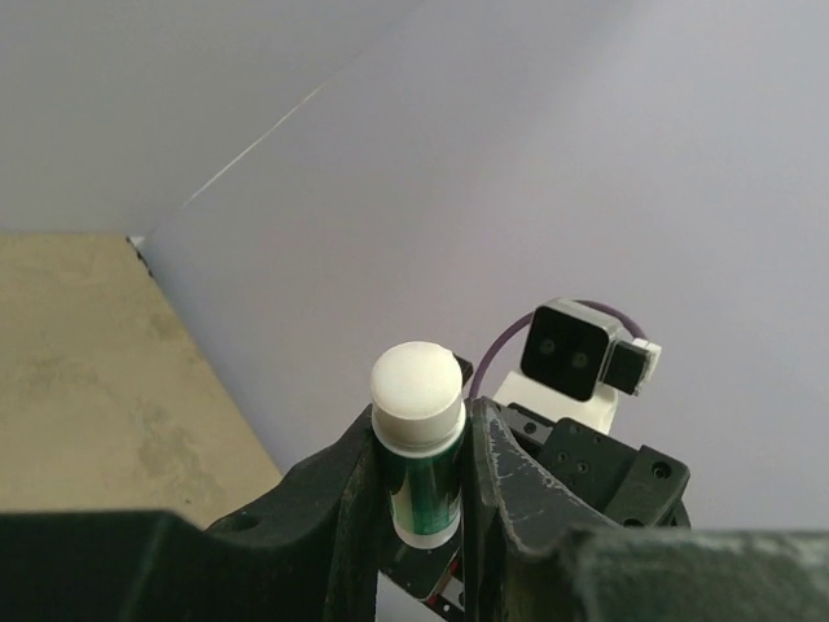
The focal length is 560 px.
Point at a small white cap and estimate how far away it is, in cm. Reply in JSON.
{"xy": [416, 369], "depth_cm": 10.8}
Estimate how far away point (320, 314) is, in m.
0.774
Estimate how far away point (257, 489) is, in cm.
71.7
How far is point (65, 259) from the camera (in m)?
0.659
